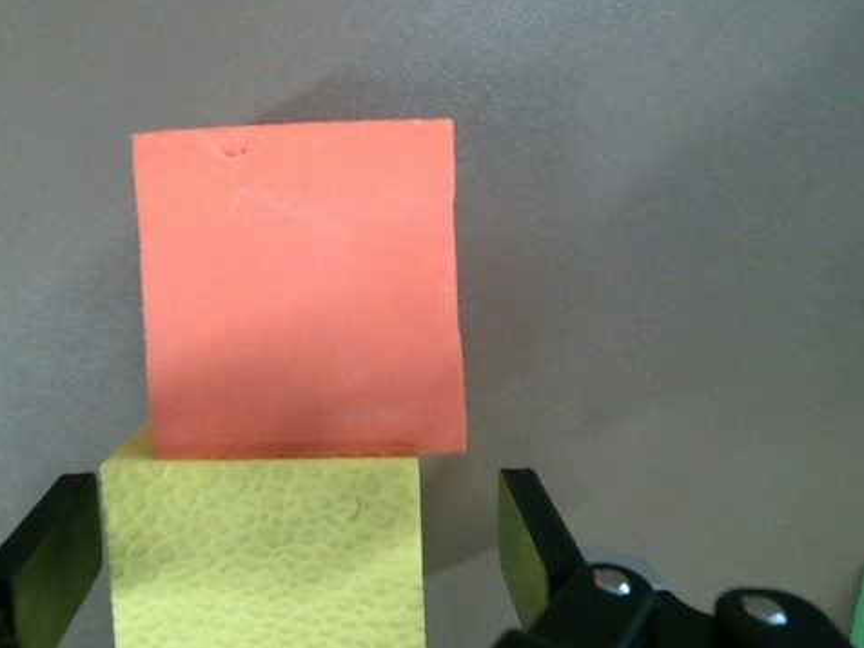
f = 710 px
<question>How big is the sideways gap from the hand to the yellow block at column 265, row 561, and which way?</question>
<answer>0.4 cm to the left</answer>
<question>What distance lies between the orange block at column 298, row 273 and the tips of the gripper?
[A] 11.3 cm
[B] 6.3 cm</question>
<answer>B</answer>
